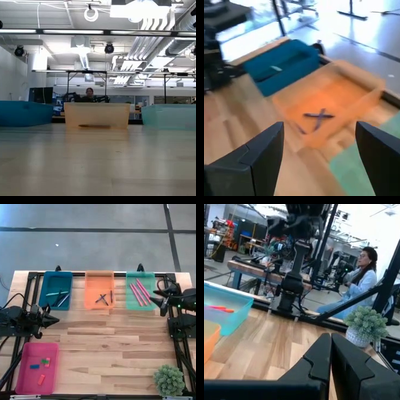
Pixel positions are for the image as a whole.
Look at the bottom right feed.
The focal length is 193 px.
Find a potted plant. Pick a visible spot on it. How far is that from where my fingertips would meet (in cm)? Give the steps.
Where the fingertips would meet: pixel (333, 343), depth ≈ 11.0 cm
Potted plant: pixel (366, 322), depth ≈ 65.4 cm
Ahead = object depth − fingertip depth = 65.4 − 11.0 = 54.4 cm
Right of the fingertips ≈ 16.0 cm
Down from the fingertips ≈ 2.4 cm
Straight-line distance = √(ahead² + right² + down²) = √(54.4² + 16.0² + 2.4²) = 56.8 cm
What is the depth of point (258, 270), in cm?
174.4
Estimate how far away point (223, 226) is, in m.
4.420
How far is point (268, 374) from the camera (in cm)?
40.4
